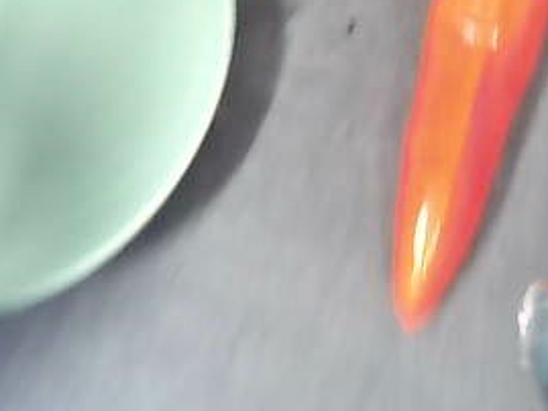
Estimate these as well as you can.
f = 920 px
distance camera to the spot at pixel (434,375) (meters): 0.294
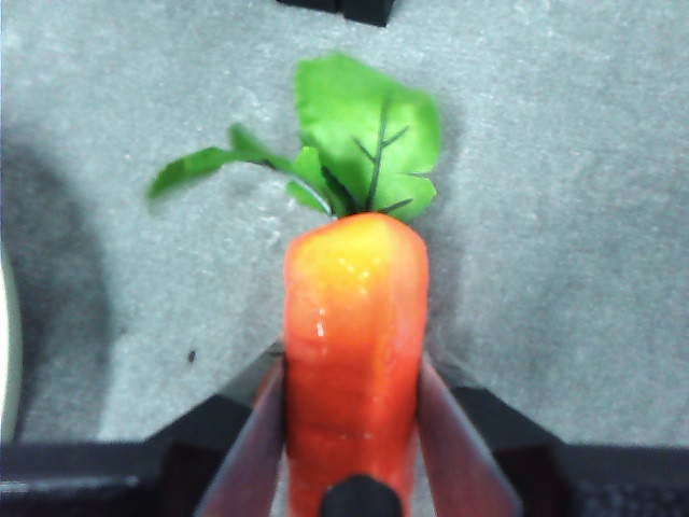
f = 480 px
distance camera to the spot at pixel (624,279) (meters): 0.142
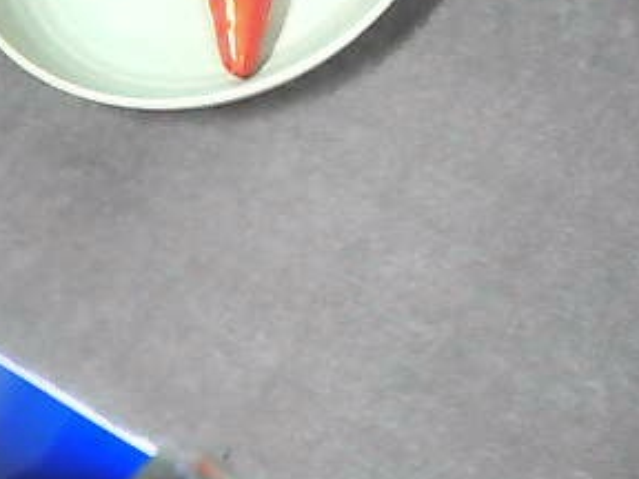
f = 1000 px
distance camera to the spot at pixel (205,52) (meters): 0.387
